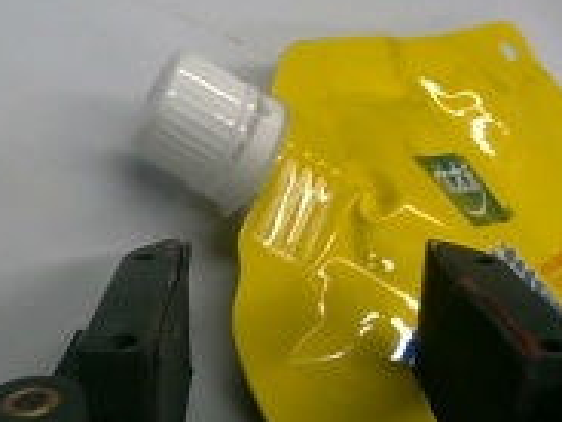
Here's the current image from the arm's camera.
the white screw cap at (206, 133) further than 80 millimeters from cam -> yes
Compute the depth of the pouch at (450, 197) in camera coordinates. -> 150 millimeters
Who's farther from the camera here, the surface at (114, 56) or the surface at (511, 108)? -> the surface at (511, 108)
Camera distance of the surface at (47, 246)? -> 109 millimeters
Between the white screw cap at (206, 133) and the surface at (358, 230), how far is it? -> 32 millimeters
